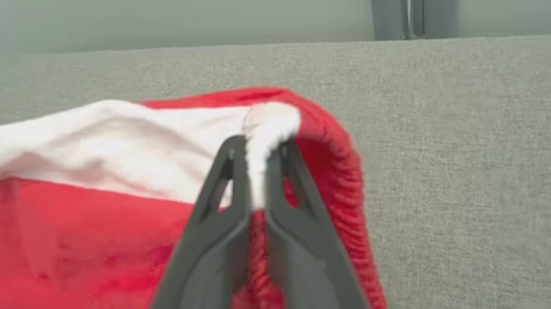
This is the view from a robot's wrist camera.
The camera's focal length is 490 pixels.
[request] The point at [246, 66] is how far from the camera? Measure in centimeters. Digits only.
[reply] 37.7
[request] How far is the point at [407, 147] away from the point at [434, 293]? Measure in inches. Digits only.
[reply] 3.4
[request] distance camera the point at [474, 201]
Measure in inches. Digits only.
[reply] 10.4
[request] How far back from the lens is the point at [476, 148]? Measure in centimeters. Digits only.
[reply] 28.2
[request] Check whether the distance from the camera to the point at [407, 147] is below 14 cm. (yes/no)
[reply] no
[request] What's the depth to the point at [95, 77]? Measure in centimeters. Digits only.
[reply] 41.2
